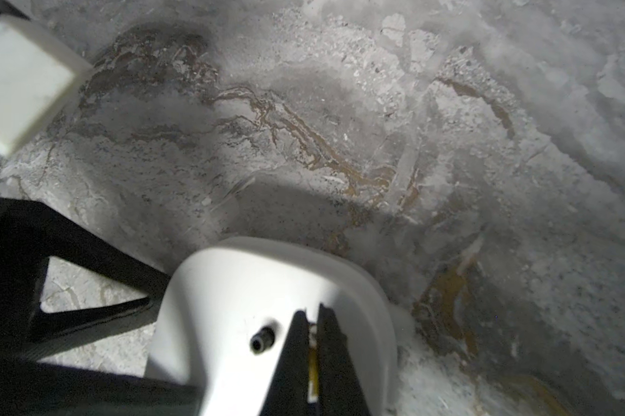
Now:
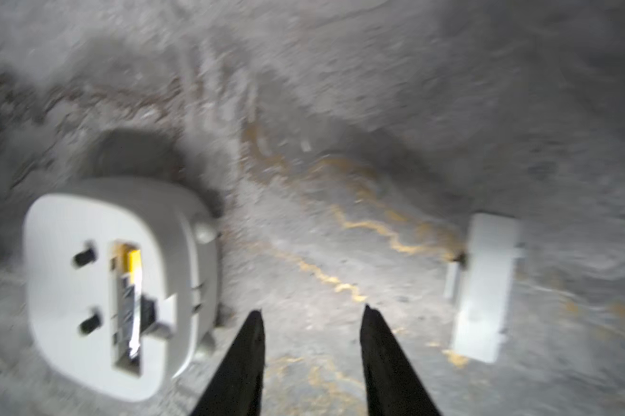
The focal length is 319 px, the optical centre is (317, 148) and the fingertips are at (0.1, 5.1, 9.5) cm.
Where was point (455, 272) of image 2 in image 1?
out of view
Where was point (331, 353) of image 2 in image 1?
out of view
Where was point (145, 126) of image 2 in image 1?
[322, 187]
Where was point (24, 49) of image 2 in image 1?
[234, 30]
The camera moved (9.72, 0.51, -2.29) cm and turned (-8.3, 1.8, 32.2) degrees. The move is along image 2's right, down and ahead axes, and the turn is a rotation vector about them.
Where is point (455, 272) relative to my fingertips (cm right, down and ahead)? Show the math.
In image 1: out of view, so can't triangulate
Depth by eye ≈ 13.4 cm
Right of the camera ≈ 5.8 cm
Down from the camera ≈ 4.9 cm
Offset = (right, down, depth) - fingertips = (5.8, 4.9, 13.4) - (0.1, 5.1, 9.5) = (5.7, -0.2, 3.9) cm
Would closing now pinch that exact spot? no
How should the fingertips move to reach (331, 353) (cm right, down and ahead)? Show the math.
In image 1: out of view, so can't triangulate
Depth by eye ≈ 15.5 cm
Right of the camera ≈ 0.7 cm
Down from the camera ≈ 9.3 cm
Offset = (right, down, depth) - fingertips = (0.7, 9.3, 15.5) - (0.1, 5.1, 9.5) = (0.6, 4.2, 6.0) cm
Would closing now pinch that exact spot? no
